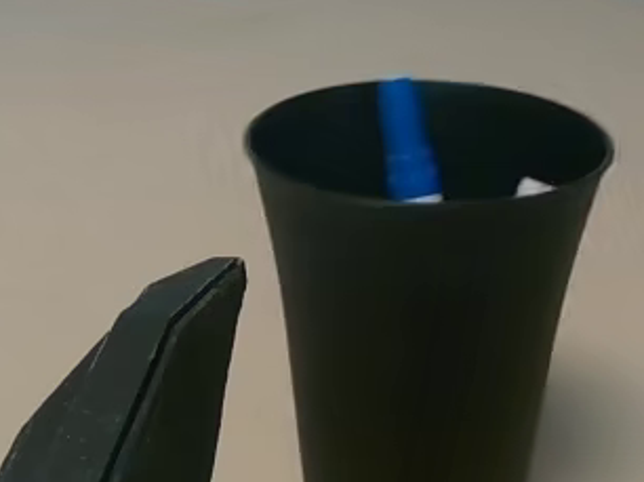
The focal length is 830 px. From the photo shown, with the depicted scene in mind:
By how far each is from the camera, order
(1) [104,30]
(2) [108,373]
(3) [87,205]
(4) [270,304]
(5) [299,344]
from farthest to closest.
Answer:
(1) [104,30]
(3) [87,205]
(4) [270,304]
(5) [299,344]
(2) [108,373]

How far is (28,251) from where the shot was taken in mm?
388

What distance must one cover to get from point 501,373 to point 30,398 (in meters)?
0.17

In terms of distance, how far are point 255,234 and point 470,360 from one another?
0.23m

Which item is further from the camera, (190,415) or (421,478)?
(421,478)

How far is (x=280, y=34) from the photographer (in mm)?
767

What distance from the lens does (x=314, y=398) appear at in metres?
0.20

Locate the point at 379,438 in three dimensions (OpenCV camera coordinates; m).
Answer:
(0.014, 0.045, 0.191)

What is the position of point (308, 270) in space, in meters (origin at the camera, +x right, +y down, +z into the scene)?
(-0.003, 0.006, 0.176)

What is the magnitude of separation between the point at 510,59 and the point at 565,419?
18.44 inches

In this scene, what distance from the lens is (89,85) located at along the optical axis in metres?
0.63

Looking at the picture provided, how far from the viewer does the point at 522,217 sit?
162 mm

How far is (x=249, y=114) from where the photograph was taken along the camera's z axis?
1.834 feet

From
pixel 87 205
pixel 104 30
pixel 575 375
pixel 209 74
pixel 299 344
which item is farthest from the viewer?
pixel 104 30

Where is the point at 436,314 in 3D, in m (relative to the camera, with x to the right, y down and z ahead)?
(0.024, 0.015, 0.170)

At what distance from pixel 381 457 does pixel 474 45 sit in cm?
59.5

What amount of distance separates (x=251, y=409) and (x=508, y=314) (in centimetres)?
12.9

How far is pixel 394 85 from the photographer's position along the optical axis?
8.58 inches

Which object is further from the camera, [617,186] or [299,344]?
[617,186]

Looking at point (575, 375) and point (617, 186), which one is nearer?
point (575, 375)

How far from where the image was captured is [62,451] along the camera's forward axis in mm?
86

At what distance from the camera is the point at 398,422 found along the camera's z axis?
0.614 ft

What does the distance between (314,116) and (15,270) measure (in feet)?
0.69
